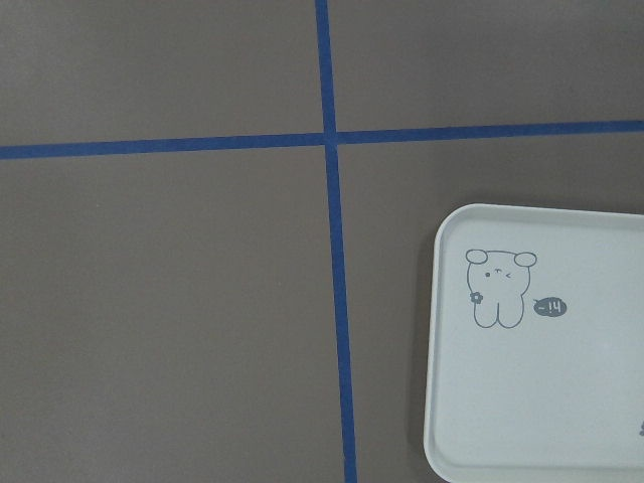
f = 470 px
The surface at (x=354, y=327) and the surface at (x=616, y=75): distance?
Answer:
I'd say 0.306 m.
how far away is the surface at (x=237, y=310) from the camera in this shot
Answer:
0.364 m.
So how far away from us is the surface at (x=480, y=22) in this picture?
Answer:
About 0.384 m.
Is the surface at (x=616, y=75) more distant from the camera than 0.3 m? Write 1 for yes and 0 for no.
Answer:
1
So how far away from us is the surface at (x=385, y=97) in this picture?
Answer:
Estimated at 0.376 m.
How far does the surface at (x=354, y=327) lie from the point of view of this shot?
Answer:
0.372 m.
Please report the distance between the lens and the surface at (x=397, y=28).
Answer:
It's 0.378 m away.
